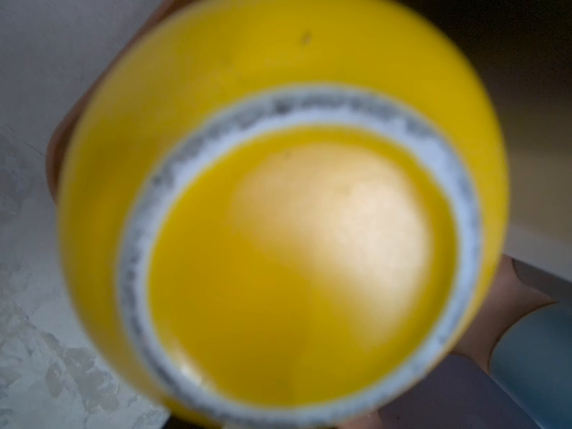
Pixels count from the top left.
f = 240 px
- farther item, the point at column 44, row 347 vs the point at column 16, row 117: point at column 44, row 347
- lens-to-point at column 3, row 386 distance (millimeters): 139
- the point at column 522, row 205 depth (millimeters): 97
- camera depth of the point at column 532, row 198 (millimeters): 94
- range the point at column 16, row 117 to the point at column 532, row 198 (millimeters): 214
- the point at column 15, row 279 distance from lens (millimeters): 119
